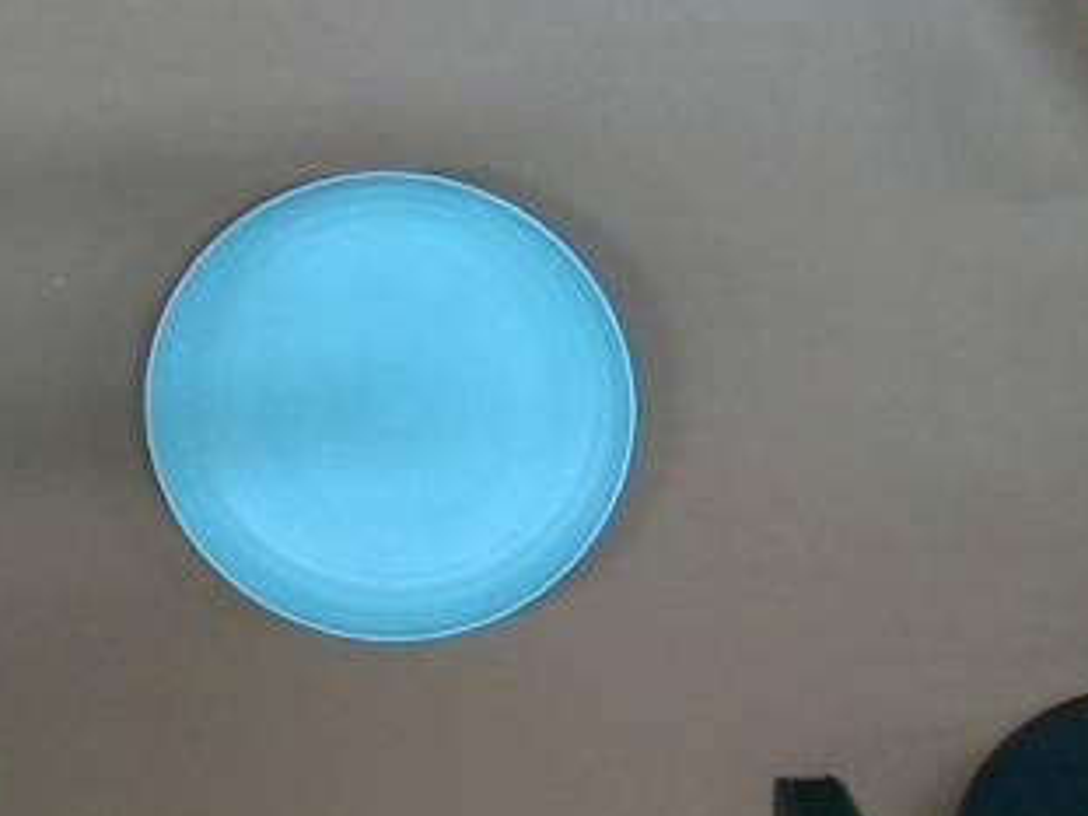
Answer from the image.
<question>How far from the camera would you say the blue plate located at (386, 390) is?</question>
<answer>569mm</answer>
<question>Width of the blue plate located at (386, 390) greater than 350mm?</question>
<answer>No</answer>
